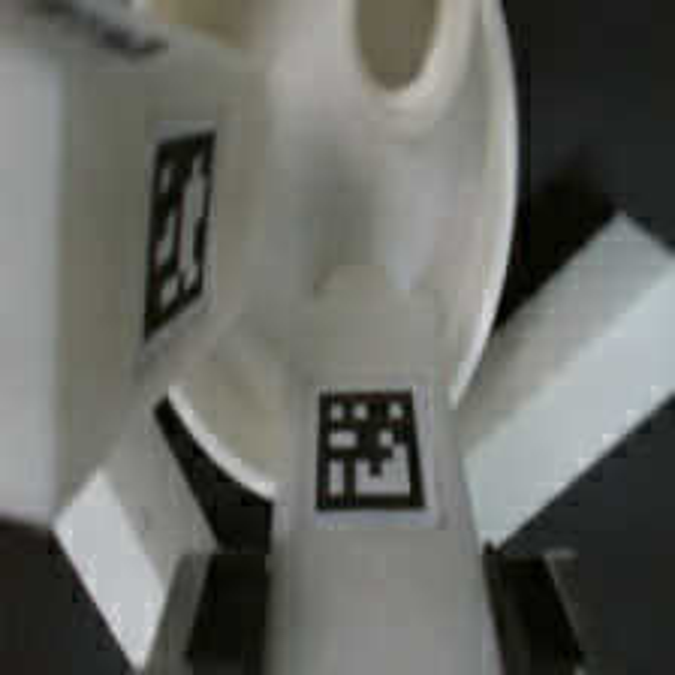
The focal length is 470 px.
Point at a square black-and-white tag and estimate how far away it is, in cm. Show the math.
Pixel: (372, 465)
Opposite edges: (309, 461), (432, 450)
Size in pixels = √((432 - 309)² + (461 - 450)²) = 123 px
Physical size ≈ 2.1 cm
Distance from the camera = focal length · physical size / size in pixels = 470 · 2.1 / 123 = 8.0 cm
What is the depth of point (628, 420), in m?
0.128
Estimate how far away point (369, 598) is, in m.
0.069
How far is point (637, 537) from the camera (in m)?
0.173
